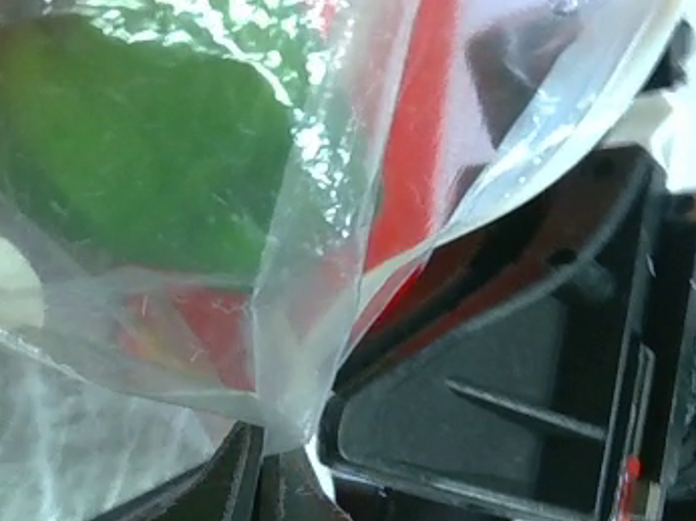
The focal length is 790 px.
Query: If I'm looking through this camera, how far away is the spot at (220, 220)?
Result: 0.136 m
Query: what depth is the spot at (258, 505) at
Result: 0.101 m
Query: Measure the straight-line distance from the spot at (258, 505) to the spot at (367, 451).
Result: 0.054 m
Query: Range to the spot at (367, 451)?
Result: 0.153 m
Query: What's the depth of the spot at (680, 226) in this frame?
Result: 0.215 m
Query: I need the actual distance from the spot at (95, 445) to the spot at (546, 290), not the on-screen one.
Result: 0.187 m
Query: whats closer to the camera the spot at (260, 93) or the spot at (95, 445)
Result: the spot at (260, 93)
